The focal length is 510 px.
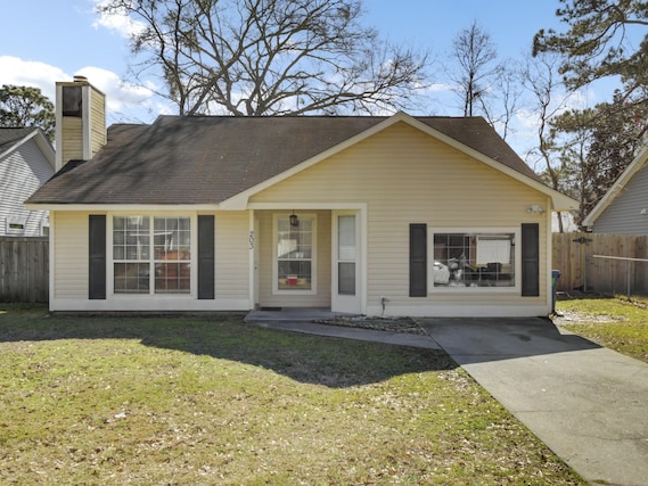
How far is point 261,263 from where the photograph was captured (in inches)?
493

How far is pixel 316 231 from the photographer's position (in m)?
12.5

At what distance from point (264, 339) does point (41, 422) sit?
4402mm

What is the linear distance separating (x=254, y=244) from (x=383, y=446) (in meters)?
8.03

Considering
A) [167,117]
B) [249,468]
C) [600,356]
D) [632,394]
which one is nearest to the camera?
[249,468]

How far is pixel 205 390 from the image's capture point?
227 inches

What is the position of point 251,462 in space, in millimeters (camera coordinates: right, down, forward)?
(-574, 1730, 3996)

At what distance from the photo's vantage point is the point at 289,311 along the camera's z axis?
11872 mm

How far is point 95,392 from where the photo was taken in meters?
5.68

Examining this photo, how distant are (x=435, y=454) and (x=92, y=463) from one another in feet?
8.97

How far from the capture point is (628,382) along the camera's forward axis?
6361mm

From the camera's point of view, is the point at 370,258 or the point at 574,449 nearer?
the point at 574,449

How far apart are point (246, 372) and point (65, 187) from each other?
25.9 feet

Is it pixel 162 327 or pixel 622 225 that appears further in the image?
pixel 622 225

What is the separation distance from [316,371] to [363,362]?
32.8 inches

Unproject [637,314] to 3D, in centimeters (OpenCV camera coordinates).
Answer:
(725, 166, 1177)

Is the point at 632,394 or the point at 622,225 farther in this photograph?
the point at 622,225

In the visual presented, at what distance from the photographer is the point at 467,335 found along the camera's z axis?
9.30 metres

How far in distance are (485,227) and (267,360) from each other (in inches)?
239

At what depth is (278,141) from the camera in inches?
571

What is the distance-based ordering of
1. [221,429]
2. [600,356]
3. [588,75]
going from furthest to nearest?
[588,75], [600,356], [221,429]

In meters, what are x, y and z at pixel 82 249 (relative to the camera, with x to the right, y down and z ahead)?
(-5.54, 0.16, 11.63)

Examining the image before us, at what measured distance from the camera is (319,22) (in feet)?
81.2
